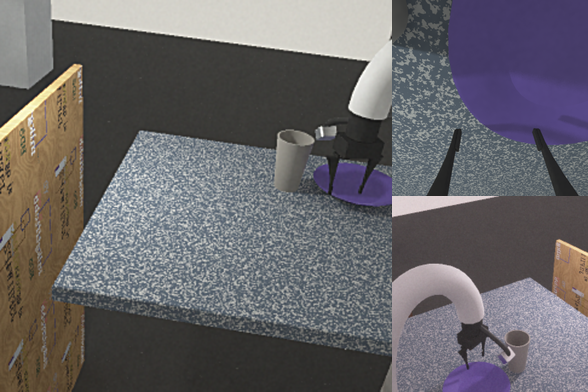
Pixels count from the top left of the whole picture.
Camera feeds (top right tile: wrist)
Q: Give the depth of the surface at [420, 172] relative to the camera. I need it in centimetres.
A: 25.0
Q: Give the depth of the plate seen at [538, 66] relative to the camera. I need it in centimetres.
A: 11.1
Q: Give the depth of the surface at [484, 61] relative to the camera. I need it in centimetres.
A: 9.8
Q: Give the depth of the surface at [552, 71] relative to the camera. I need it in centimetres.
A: 11.4
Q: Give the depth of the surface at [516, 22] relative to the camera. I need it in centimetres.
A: 8.9
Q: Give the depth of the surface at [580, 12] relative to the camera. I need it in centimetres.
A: 8.7
